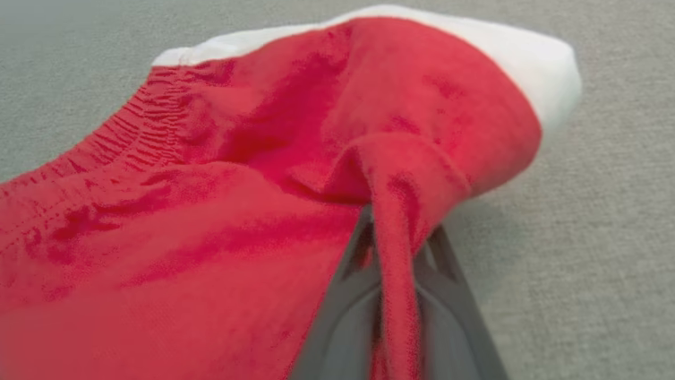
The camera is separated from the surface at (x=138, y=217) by 146 millimeters.
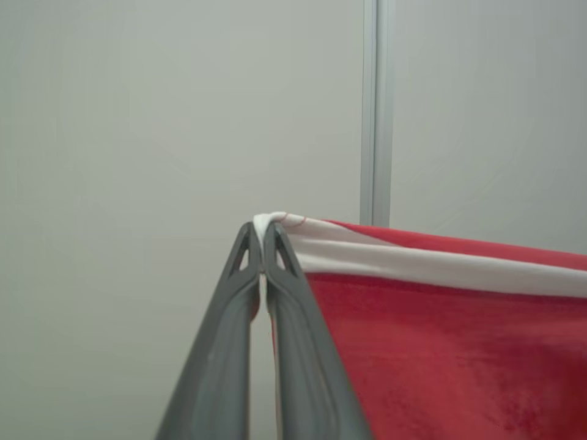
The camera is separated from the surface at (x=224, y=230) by 528 millimeters.
